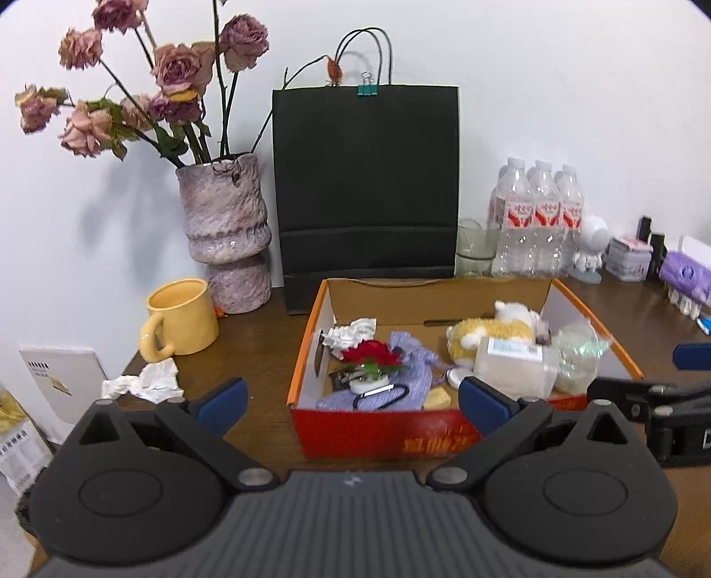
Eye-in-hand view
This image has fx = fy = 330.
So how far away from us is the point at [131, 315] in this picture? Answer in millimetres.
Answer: Roughly 630 millimetres.
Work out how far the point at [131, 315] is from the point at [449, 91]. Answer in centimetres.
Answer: roughly 75.0 centimetres
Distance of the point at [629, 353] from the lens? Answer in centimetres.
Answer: That's 35.5 centimetres.
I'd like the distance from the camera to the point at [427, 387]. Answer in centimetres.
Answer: That's 30.0 centimetres.
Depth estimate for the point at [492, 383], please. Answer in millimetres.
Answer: Maybe 284 millimetres.
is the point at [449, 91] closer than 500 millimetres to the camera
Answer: Yes
